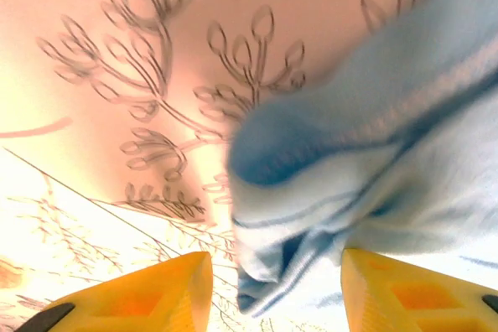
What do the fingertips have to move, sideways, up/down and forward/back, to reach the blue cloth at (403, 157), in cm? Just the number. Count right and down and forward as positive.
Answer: (3.0, -3.5, 0.0)
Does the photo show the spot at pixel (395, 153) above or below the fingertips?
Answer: above
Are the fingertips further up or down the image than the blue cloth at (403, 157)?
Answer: down
